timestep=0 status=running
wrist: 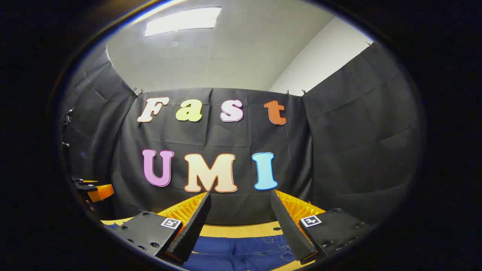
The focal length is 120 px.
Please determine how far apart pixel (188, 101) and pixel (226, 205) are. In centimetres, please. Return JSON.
{"estimate_cm": 88.2}
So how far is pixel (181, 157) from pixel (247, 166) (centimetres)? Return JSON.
{"estimate_cm": 43.8}
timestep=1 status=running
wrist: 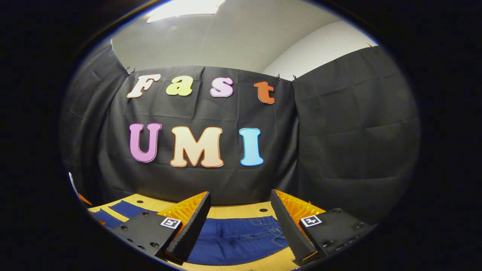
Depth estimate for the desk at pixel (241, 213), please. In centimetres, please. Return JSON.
{"estimate_cm": 62.8}
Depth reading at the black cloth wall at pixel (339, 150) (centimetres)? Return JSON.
{"estimate_cm": 65.3}
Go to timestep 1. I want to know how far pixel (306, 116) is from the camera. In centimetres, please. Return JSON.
{"estimate_cm": 92.0}
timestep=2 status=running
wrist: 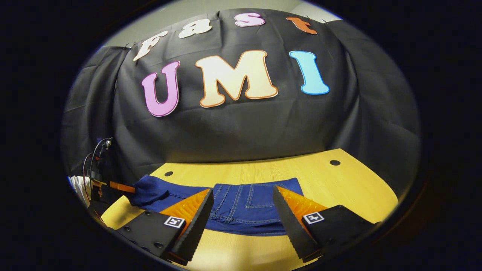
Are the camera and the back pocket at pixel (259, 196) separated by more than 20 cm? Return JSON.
{"estimate": true}
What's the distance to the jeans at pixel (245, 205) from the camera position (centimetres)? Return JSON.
{"estimate_cm": 29.9}
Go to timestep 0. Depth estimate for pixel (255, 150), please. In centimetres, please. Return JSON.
{"estimate_cm": 81.4}
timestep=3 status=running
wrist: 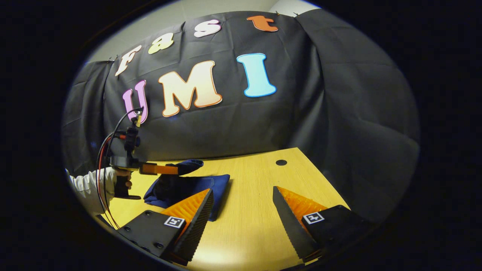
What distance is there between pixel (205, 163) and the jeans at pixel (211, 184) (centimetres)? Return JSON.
{"estimate_cm": 28.8}
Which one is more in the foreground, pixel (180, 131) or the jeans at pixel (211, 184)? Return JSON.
{"estimate": "jeans at pixel (211, 184)"}
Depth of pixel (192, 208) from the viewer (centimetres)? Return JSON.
{"estimate_cm": 9.3}
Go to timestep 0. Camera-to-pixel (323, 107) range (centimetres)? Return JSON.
{"estimate_cm": 80.1}
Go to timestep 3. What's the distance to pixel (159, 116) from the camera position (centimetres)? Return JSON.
{"estimate_cm": 60.3}
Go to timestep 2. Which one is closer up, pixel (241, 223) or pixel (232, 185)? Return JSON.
{"estimate": "pixel (241, 223)"}
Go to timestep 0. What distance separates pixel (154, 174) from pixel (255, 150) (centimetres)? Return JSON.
{"estimate_cm": 74.2}
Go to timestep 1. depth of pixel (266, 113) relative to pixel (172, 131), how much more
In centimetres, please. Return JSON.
{"estimate_cm": 23.5}
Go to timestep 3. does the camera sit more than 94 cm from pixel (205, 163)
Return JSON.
{"estimate": false}
